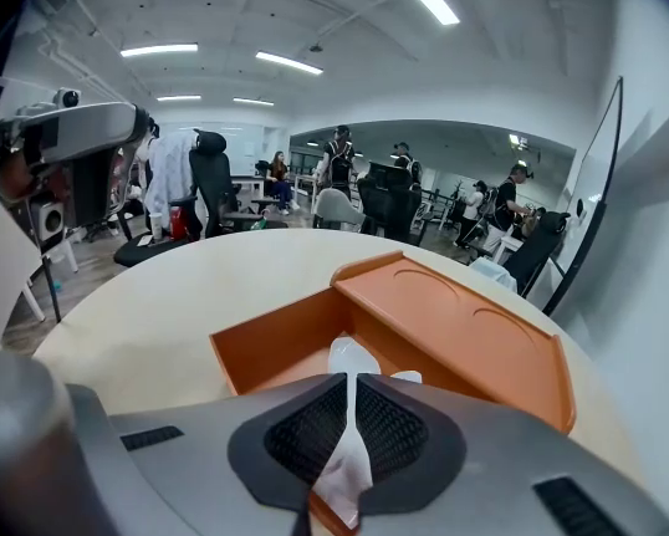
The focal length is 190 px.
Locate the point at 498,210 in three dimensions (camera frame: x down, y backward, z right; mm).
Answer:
(-727, -1744, 1941)

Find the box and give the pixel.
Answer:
(274, 330)

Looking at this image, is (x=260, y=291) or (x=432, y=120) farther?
(x=432, y=120)

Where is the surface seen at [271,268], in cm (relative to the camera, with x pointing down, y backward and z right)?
(-0.1, -35.5, -12.0)

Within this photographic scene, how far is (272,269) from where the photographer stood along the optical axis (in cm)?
35.2

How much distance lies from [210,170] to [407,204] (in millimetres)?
1407

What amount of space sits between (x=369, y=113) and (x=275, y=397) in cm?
461.7

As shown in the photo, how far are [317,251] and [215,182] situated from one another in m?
1.24

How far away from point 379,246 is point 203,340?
1.475 feet

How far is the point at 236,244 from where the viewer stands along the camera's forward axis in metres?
0.42

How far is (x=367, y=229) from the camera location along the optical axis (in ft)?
5.29

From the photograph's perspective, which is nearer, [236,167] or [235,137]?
[236,167]

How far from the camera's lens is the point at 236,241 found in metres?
0.42

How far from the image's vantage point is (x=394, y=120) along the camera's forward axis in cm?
289.6

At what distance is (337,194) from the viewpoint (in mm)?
1576

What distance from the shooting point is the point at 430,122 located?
2.48 meters

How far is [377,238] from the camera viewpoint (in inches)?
22.26

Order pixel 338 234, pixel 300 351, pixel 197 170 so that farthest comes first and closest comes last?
pixel 197 170
pixel 338 234
pixel 300 351
